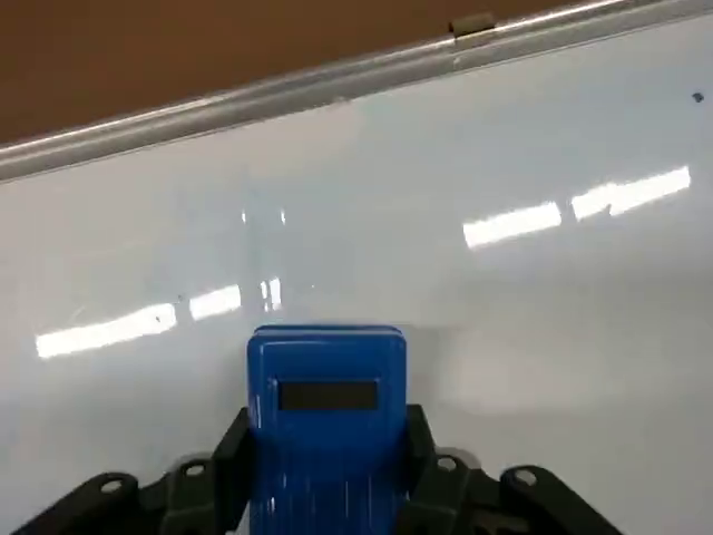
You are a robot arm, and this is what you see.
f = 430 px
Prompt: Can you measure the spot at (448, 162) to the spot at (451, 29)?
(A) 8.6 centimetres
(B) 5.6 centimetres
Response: B

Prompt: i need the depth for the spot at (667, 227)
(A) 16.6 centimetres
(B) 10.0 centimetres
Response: A

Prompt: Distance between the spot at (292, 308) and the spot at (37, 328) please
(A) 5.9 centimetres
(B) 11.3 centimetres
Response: B

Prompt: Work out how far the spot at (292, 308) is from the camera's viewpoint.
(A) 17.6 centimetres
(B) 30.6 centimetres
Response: A

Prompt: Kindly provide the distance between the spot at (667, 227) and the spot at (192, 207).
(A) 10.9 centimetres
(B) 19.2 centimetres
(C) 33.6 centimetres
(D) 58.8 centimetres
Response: B

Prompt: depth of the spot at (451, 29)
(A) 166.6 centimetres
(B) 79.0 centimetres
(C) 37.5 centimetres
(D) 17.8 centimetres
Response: D

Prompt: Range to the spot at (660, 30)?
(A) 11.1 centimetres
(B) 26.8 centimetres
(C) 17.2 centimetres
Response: C

